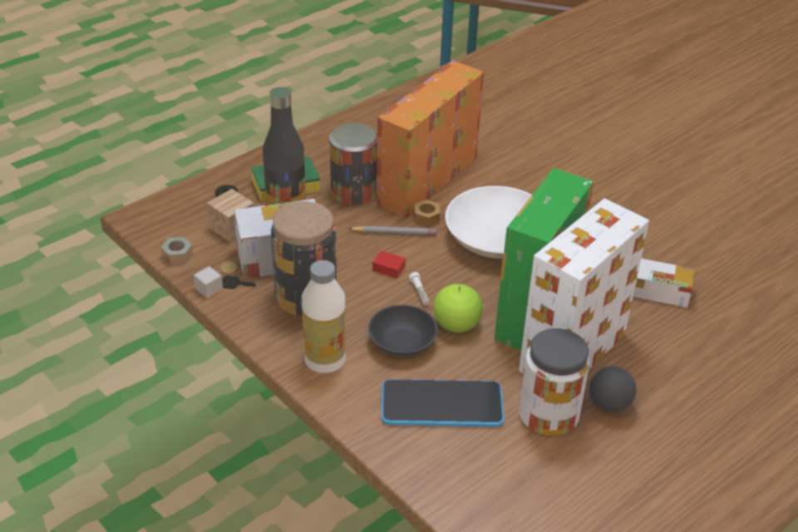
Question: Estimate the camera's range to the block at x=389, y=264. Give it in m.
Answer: 1.62 m

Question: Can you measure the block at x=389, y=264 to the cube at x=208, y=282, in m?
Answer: 0.26 m

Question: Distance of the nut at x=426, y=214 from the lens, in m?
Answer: 1.71 m

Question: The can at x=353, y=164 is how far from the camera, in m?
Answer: 1.70 m

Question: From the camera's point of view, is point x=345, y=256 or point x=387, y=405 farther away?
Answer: point x=345, y=256

